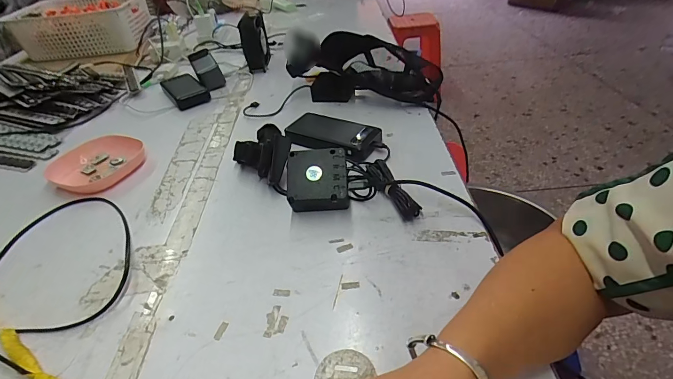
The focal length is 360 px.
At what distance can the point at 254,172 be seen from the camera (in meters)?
0.583

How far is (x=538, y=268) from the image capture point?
315mm

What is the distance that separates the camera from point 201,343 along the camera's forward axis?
1.196ft

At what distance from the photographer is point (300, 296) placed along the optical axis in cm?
39.4

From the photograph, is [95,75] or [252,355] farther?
[95,75]

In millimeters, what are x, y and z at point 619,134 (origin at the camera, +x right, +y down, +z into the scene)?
(1378, -269, 1775)

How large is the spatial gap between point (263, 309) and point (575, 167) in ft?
5.628

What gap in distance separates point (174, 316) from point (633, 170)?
1891mm

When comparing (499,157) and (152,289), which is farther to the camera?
(499,157)

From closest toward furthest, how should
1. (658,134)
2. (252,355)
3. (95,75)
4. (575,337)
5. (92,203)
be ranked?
1. (575,337)
2. (252,355)
3. (92,203)
4. (95,75)
5. (658,134)

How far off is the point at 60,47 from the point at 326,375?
4.422ft

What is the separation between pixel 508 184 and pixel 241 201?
1418 millimetres

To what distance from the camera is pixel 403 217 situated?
18.26 inches

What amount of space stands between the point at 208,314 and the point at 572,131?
1.992 meters

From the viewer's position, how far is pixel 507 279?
31.5cm

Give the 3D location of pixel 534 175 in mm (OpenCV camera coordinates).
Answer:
(887, -64, 1634)

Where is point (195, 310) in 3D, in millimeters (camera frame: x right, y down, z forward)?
(-153, 131, 395)

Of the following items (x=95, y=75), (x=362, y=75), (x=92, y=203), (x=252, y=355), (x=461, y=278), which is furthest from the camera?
(x=95, y=75)

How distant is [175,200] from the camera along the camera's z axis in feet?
1.800

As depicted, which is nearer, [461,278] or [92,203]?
[461,278]

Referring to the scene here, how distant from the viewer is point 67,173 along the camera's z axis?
62.3 centimetres

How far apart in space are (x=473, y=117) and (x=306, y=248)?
1.882 meters

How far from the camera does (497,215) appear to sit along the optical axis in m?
0.755
